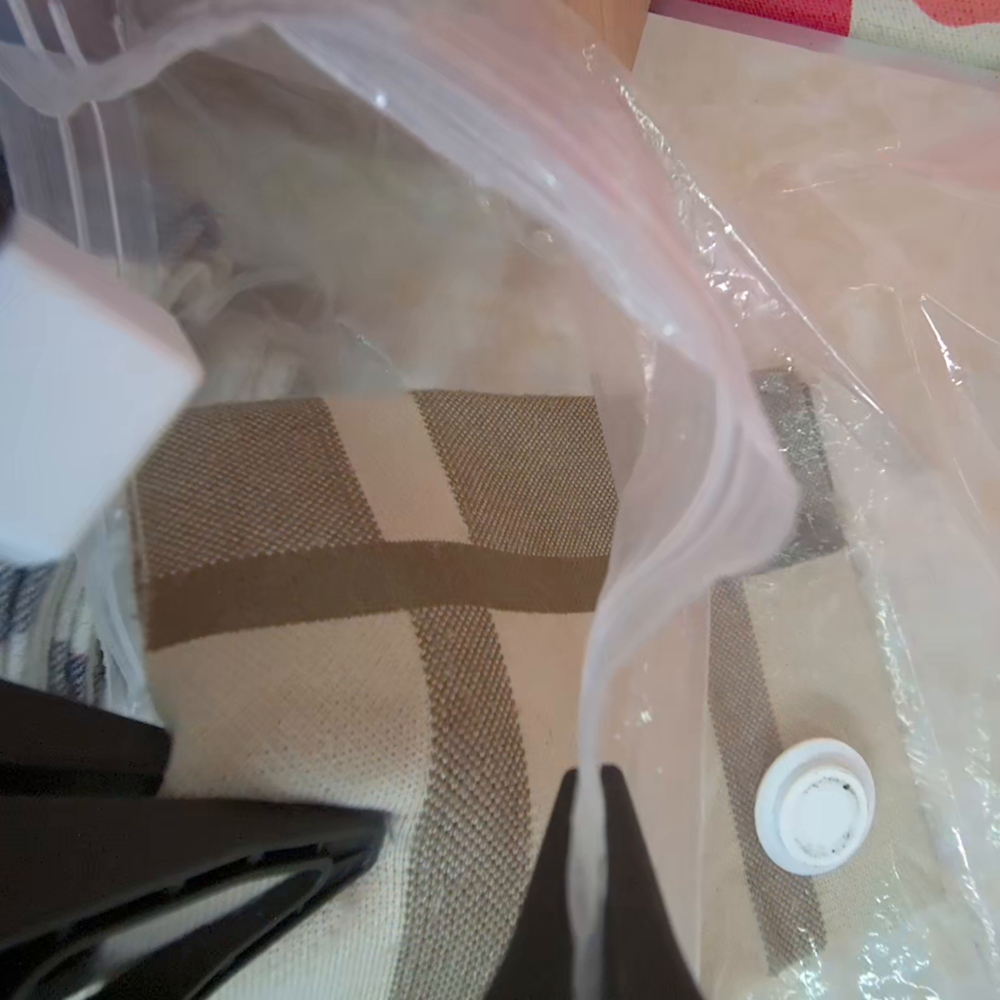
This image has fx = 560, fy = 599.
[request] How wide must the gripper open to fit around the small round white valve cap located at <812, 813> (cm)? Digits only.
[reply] 5.4
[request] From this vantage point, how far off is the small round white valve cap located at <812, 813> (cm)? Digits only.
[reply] 25.6
